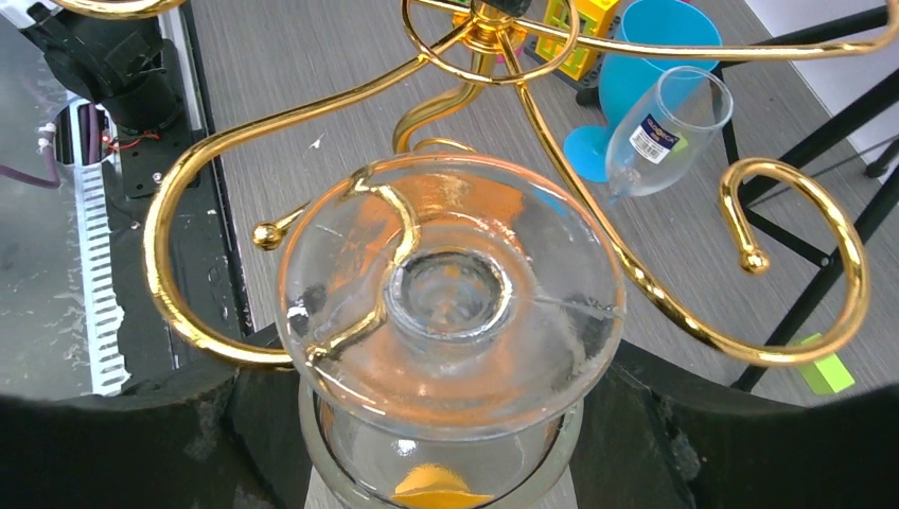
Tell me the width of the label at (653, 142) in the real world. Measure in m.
0.025 meters
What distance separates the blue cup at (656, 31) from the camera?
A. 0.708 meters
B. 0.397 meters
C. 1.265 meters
B
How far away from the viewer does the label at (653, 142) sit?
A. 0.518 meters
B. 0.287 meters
B
